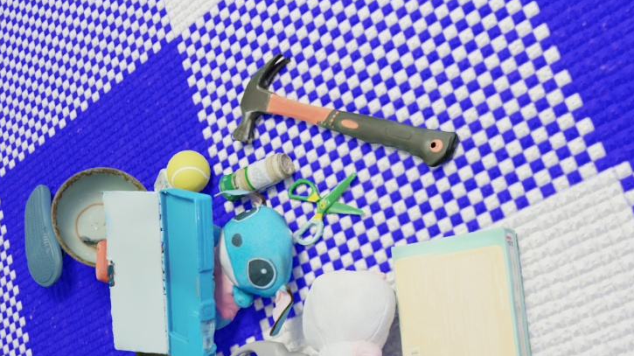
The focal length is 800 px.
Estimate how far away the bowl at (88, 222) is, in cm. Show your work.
Edge pixels: (125, 171), (68, 254)
Physical size across the view ≈ 15.9 cm
Apparent size = sqrt((125 - 68)^2 + (254 - 171)^2) = 101 px
Distance = focal length * physical size / apparent size = 800 * 15.9 / 101 = 125.9 cm
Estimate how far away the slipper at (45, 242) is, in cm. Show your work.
Edge pixels: (34, 187), (50, 286)
Physical size across the view ≈ 17.5 cm
Apparent size = sqrt((50 - 34)^2 + (286 - 187)^2) = 100 px
Distance = focal length * physical size / apparent size = 800 * 17.5 / 100 = 140.0 cm
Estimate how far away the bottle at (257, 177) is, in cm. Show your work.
Edge pixels: (219, 192), (292, 161)
Physical size across the view ≈ 11.2 cm
Apparent size = sqrt((292 - 219)^2 + (192 - 161)^2) = 79 px
Distance = focal length * physical size / apparent size = 800 * 11.2 / 79 = 113.4 cm
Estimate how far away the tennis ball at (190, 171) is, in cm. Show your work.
Edge pixels: (165, 170), (210, 170)
Physical size across the view ≈ 6.8 cm
Apparent size = 210 - 165 = 45 px
Distance = focal length * physical size / apparent size = 800 * 6.8 / 45 = 120.9 cm
